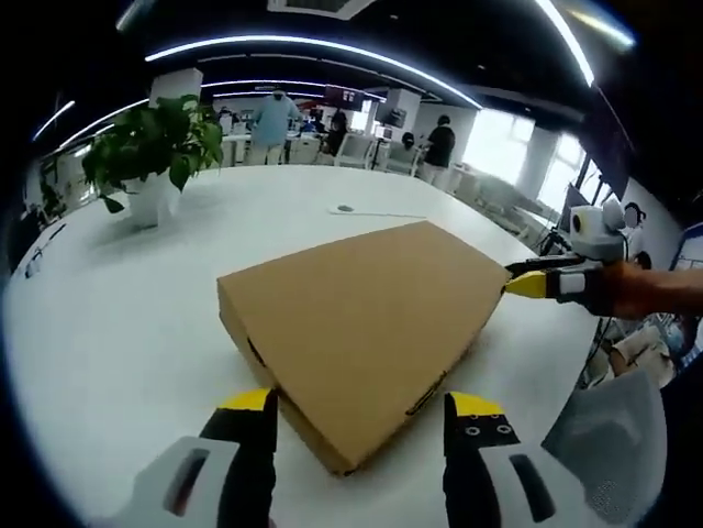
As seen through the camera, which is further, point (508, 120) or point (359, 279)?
point (508, 120)

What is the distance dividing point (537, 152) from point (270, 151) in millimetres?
4460

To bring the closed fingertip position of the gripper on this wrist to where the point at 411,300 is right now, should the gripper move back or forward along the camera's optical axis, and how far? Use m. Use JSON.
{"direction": "forward", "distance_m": 0.042}

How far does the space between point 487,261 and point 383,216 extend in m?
0.349

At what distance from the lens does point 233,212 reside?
0.443 meters

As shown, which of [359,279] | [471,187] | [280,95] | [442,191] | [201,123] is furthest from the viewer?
[471,187]

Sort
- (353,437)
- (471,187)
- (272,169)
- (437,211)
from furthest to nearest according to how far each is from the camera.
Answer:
(471,187)
(272,169)
(437,211)
(353,437)

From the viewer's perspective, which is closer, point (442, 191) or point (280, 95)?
point (442, 191)

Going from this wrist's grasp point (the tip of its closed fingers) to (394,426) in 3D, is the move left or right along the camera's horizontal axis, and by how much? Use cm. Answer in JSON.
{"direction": "right", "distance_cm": 1.8}

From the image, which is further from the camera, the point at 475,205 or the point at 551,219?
the point at 475,205

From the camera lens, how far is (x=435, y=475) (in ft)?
0.471

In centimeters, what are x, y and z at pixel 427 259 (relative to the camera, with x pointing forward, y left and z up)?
(22.0, -6.5, 2.7)

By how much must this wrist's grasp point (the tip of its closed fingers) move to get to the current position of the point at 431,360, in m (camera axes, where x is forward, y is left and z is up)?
(0.005, -0.044, 0.006)

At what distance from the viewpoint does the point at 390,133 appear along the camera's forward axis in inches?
118.50

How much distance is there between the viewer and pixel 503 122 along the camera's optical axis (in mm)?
3122

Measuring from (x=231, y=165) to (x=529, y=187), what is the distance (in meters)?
4.915

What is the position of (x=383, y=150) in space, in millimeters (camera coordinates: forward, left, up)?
(2820, -306, 1902)

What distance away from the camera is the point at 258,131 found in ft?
6.441

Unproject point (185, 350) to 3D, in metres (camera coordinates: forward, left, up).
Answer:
(0.186, 0.187, -0.067)

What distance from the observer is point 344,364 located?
0.378ft

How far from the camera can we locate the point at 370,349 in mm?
127

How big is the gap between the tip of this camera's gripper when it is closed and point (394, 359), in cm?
2.3

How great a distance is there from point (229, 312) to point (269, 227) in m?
0.324

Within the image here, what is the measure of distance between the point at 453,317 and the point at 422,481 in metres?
0.144

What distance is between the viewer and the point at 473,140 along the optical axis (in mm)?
3806

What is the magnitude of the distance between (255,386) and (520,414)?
294 mm

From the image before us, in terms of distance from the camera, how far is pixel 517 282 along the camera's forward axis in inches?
8.14
